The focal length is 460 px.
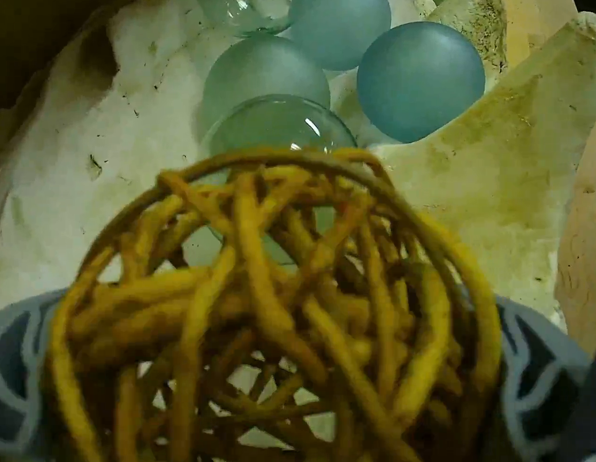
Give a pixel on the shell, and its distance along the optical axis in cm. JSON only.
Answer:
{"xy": [32, 207], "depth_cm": 24.6}

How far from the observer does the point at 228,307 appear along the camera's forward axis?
8.2cm

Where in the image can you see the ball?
[273, 389]

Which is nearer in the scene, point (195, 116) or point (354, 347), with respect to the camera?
point (354, 347)

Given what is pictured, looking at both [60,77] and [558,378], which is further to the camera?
[60,77]

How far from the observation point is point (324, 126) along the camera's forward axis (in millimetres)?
266

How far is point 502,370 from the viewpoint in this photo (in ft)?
0.274

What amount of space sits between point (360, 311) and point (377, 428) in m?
0.020

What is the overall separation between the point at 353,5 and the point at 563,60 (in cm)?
21.3

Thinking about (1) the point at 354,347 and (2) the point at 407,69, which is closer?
(1) the point at 354,347

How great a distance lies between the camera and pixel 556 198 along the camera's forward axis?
0.235 metres

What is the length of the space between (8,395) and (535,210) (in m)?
0.245

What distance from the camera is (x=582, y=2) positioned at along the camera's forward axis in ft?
6.826

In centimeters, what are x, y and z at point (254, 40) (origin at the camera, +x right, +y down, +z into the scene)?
(-3.2, -14.5, 33.9)

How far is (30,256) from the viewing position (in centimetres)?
23.8

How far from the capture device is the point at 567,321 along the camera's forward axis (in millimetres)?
288

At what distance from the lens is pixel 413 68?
29.2 cm

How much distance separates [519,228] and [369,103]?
131mm

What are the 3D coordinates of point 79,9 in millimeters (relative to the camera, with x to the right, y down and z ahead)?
(-206, -204, 388)
